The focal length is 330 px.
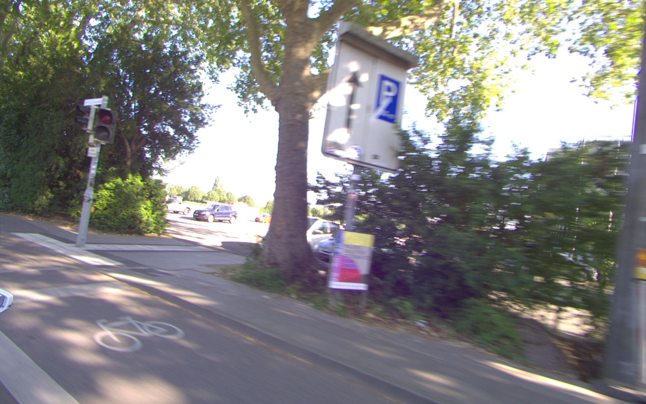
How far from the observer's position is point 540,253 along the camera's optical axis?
16.8 ft

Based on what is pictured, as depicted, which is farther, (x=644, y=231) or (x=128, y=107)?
(x=128, y=107)

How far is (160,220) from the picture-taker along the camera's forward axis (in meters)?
12.7

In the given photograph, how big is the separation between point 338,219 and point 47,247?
6.46m

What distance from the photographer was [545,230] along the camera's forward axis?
5.08 metres

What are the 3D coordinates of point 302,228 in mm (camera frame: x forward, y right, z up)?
(6629, -438, -339)

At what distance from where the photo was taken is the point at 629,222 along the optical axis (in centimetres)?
413

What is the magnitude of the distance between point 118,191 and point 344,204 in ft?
29.0

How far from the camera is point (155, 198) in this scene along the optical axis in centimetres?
1251

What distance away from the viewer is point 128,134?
11.0 metres

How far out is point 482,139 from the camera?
195 inches

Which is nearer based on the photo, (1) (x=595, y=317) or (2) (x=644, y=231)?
(2) (x=644, y=231)

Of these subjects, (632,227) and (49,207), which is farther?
(49,207)

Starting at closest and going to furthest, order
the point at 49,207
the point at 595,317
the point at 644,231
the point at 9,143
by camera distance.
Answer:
the point at 644,231
the point at 595,317
the point at 49,207
the point at 9,143

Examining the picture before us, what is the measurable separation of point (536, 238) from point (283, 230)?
14.3 ft

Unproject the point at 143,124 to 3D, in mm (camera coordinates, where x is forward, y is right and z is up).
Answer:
(11307, -6163, 2854)

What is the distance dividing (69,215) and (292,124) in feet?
31.8

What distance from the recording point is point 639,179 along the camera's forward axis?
4.08 m

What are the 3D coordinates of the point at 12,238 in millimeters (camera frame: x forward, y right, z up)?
(7978, -7505, -641)

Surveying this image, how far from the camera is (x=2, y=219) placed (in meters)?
10.5

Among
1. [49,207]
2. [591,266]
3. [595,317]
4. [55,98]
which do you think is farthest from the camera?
[49,207]

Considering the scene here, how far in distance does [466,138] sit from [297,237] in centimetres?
346

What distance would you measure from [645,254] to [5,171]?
1814cm
